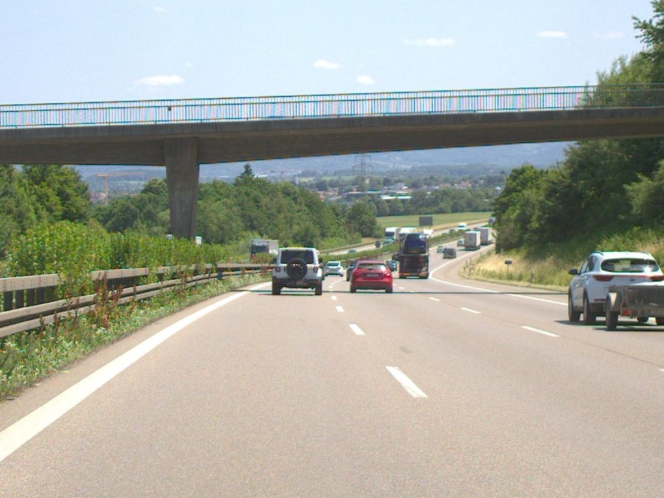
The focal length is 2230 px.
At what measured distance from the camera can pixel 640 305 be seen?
148ft

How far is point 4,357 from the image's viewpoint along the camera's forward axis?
2440 cm

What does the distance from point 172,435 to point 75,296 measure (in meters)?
16.2

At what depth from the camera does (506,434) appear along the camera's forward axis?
59.9 feet

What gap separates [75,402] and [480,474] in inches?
277

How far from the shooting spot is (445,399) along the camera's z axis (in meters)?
22.3

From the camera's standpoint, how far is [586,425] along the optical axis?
1927 cm

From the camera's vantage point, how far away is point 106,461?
15561mm

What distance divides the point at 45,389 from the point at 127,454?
23.3 feet

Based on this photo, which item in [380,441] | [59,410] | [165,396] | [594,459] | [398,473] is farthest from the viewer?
[165,396]

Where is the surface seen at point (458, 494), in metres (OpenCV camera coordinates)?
(0.78, 1.50, 13.71)

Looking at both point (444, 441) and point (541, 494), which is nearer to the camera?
point (541, 494)

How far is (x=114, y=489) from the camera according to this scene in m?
13.8

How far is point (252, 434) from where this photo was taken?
1794 cm

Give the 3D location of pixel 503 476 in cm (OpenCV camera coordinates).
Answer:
(114, 151, 1485)

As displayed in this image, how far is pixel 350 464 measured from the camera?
1549cm

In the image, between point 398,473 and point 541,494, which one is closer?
point 541,494

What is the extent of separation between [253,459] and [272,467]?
26.2 inches

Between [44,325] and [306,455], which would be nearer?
[306,455]

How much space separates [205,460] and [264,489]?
6.59 feet

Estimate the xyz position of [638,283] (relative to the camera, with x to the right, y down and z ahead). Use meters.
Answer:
(6.39, 0.71, 46.73)

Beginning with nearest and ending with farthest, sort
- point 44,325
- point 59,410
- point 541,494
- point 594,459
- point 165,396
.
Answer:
1. point 541,494
2. point 594,459
3. point 59,410
4. point 165,396
5. point 44,325

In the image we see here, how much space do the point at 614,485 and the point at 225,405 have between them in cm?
728
